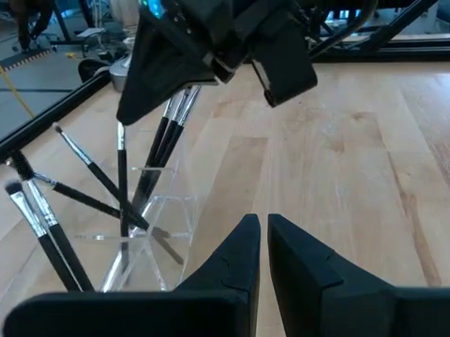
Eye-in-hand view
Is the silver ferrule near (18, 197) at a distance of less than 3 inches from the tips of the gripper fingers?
no
